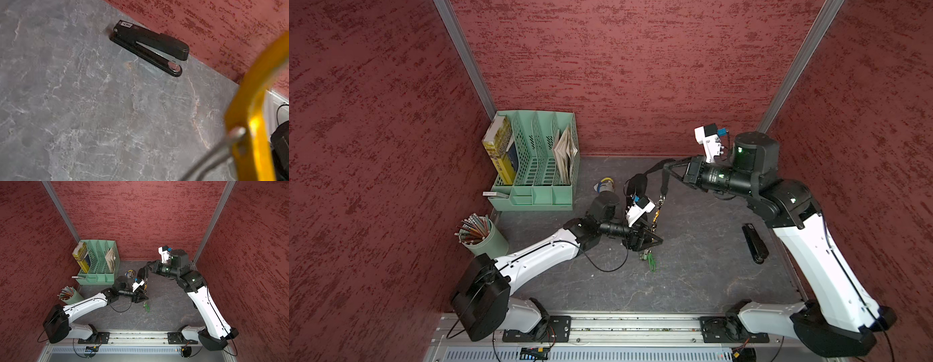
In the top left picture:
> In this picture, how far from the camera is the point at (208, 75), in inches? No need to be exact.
22 in.
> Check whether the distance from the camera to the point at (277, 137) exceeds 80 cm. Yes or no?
No.
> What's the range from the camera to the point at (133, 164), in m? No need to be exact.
0.36 m.
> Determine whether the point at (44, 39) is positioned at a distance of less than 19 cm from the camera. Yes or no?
No.
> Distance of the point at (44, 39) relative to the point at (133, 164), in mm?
245 mm.
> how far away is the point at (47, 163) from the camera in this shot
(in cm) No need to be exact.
33 cm.
